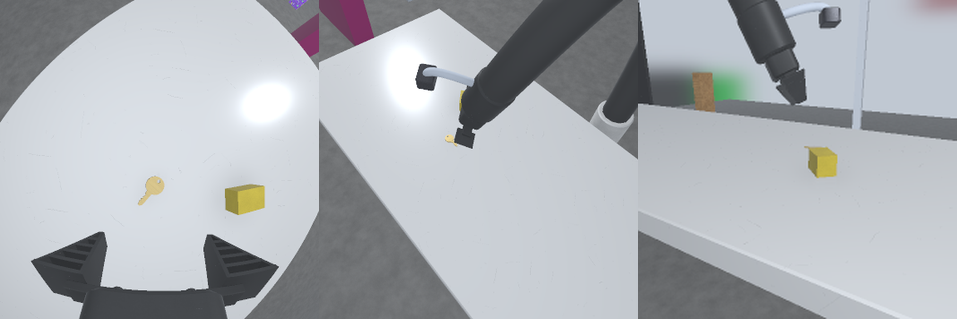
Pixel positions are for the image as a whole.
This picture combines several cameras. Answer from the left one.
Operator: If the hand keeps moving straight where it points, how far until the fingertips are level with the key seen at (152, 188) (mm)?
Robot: The key seen at (152, 188) is 84 mm ahead.
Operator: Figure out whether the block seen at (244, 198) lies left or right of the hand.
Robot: For the block seen at (244, 198), it's right.
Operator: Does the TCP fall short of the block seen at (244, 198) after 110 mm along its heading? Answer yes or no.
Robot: no
